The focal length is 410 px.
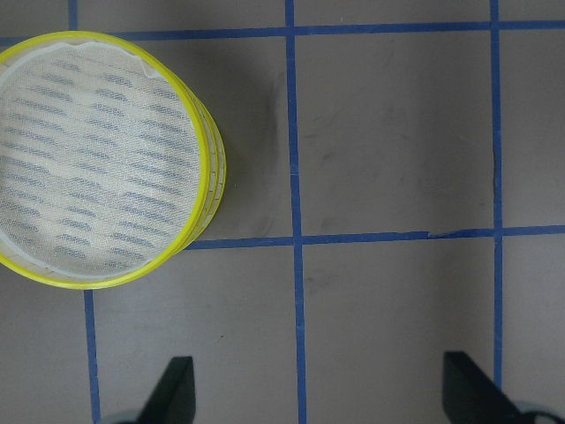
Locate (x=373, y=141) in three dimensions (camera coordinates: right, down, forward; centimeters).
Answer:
(9.8, -7.7, 46.7)

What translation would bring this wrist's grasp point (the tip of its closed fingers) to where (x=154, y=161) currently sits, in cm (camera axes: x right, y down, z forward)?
(-13.3, -10.4, 21.6)

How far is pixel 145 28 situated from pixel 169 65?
0.048 metres

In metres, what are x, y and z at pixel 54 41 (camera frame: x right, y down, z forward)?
(-0.205, -0.148, 0.356)

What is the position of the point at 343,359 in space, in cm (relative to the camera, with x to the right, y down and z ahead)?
(6.6, 17.8, 48.3)

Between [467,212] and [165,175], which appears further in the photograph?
[467,212]

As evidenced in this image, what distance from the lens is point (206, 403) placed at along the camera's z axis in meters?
0.481

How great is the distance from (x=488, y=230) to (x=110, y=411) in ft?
1.614

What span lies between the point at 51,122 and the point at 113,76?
0.071 m

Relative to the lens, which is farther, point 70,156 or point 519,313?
point 519,313

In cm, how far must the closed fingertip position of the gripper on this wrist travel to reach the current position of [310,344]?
33.6

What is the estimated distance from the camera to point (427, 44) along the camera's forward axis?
462 millimetres

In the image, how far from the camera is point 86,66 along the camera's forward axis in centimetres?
36.7

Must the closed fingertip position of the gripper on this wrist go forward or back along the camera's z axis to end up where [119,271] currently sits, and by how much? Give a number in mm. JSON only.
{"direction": "forward", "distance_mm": 209}

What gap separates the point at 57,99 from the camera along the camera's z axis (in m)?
0.370

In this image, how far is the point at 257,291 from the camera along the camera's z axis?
47.4 cm

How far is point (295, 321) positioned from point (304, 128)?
224mm

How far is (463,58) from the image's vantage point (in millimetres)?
464

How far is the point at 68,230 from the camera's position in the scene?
37.4cm

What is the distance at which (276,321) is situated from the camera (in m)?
0.477

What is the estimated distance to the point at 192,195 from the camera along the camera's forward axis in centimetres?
37.4

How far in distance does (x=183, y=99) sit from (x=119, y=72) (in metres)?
0.082

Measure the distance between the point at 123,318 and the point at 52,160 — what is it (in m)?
0.199

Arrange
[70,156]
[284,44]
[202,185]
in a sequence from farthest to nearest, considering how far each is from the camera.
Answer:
[284,44] → [70,156] → [202,185]

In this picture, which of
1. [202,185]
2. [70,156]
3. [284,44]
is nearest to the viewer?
[202,185]

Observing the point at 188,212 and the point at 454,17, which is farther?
the point at 454,17

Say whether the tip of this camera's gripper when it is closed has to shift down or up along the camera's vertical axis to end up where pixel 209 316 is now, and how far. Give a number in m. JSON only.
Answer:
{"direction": "down", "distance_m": 0.065}
